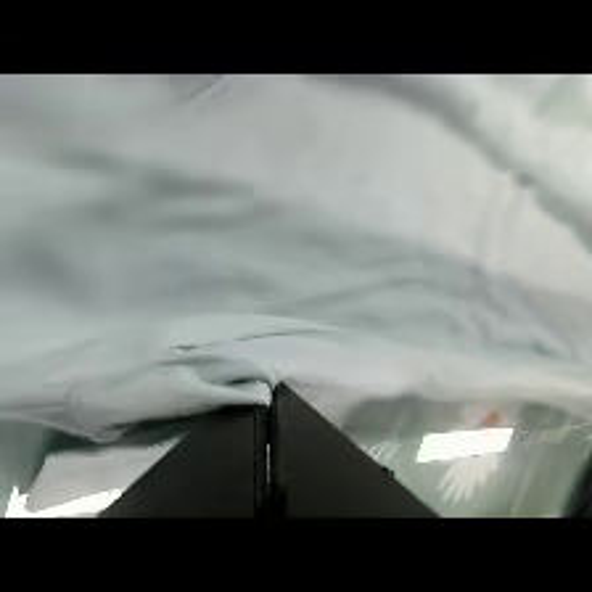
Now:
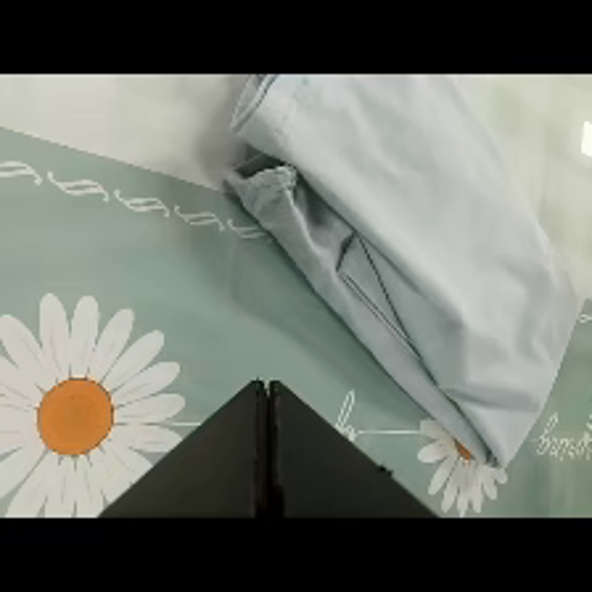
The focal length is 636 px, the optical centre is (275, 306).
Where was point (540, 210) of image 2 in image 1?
out of view
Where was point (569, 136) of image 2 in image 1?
out of view
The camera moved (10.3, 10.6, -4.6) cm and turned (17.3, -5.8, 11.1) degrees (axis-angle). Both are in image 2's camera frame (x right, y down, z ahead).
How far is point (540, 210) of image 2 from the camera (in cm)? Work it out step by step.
Match in image 1: out of view, so can't triangulate
Depth ≈ 55.3 cm
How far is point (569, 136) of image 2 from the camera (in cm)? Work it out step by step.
Match in image 1: out of view, so can't triangulate
Depth ≈ 58.3 cm
